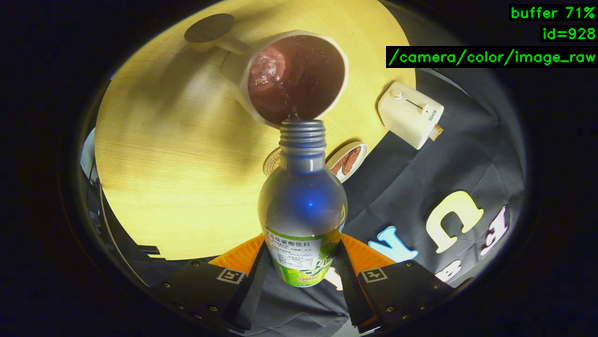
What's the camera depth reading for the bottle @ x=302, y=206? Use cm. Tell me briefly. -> It's 8.0 cm away.
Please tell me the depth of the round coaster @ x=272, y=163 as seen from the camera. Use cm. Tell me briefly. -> It's roughly 29.0 cm from the lens.
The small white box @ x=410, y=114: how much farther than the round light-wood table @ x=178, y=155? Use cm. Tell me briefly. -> Roughly 13.8 cm.
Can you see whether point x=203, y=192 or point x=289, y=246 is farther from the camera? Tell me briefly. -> Probably point x=203, y=192.
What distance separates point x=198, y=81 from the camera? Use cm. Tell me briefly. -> Looks like 11.6 cm.
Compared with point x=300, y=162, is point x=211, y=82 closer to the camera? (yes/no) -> no
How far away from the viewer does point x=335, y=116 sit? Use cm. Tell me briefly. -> That's 31.2 cm.
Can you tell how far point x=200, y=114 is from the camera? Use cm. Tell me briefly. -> Approximately 15.2 cm.
